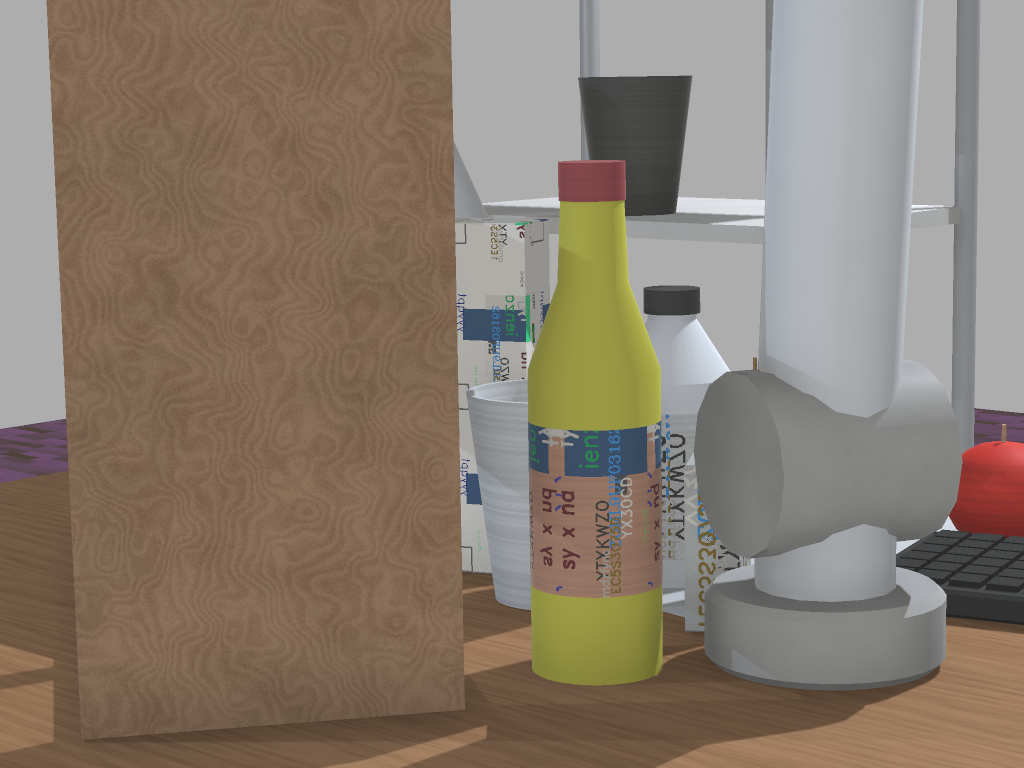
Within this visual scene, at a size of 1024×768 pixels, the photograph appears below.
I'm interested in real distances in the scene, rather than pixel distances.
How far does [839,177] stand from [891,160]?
0.080 ft

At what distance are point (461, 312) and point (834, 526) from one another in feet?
0.937

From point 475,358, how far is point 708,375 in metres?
0.127

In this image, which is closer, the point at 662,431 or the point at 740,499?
the point at 740,499

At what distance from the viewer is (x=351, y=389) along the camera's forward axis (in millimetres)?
879

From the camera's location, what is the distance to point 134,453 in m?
0.864

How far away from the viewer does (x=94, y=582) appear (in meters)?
0.868

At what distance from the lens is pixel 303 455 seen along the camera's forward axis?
87.8 centimetres

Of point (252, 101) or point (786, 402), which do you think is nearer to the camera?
point (252, 101)

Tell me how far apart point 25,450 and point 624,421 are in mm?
5089

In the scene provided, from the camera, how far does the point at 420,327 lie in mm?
881

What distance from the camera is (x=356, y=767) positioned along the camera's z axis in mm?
838

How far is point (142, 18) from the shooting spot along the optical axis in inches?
33.10

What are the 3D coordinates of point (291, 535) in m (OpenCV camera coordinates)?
(-0.092, 0.063, 0.882)

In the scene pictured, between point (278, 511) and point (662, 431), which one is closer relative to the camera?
point (278, 511)

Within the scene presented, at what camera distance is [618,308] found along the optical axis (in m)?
0.934

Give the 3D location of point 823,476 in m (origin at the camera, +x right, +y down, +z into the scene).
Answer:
(0.134, 0.040, 0.916)

